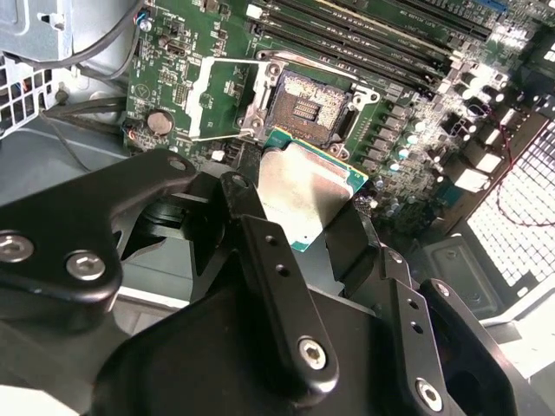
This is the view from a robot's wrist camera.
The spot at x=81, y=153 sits 29 cm from the camera.
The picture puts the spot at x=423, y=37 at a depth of 25 cm.
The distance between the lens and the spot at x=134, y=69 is 27 cm.
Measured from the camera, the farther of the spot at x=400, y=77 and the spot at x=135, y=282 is the spot at x=400, y=77.
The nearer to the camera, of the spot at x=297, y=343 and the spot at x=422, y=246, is the spot at x=297, y=343.
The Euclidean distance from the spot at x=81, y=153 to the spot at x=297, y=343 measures 29 cm.
